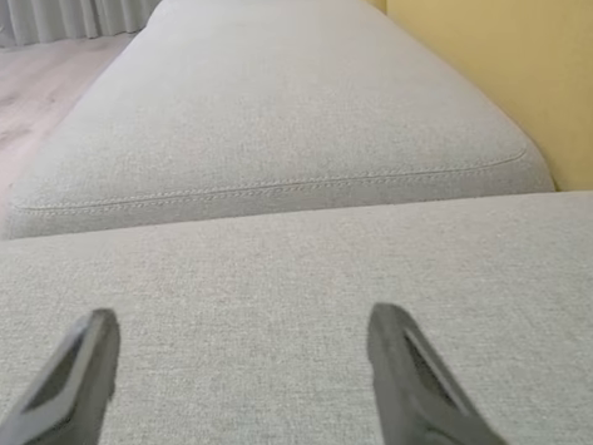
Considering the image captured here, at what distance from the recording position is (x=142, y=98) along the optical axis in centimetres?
76.5

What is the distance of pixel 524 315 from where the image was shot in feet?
0.962

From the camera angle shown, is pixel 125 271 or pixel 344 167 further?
pixel 344 167

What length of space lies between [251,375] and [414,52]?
745mm

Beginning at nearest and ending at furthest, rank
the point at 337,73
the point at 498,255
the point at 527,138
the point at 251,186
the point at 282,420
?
1. the point at 282,420
2. the point at 498,255
3. the point at 251,186
4. the point at 527,138
5. the point at 337,73

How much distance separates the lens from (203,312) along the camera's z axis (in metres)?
0.303

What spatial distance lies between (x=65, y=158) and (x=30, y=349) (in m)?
0.394

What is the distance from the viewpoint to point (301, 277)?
33.4 cm

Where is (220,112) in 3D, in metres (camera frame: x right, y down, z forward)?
(-0.084, -0.119, 0.678)

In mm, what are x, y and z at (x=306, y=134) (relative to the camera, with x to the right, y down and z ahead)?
(9, -86, 628)

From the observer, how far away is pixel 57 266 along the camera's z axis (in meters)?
0.366

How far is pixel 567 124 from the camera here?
0.625 meters

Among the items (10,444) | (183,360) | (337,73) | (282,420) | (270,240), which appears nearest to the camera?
(10,444)

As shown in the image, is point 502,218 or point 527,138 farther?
point 527,138

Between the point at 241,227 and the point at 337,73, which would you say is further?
the point at 337,73

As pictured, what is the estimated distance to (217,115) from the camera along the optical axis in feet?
2.207

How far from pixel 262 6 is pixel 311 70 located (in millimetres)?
577

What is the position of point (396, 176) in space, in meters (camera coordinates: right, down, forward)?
(0.090, -0.041, 0.581)

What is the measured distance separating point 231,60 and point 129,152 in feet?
1.004

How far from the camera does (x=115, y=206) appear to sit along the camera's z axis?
1.887ft

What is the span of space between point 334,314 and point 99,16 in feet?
11.966

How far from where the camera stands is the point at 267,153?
606mm

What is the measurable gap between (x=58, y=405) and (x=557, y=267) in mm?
303
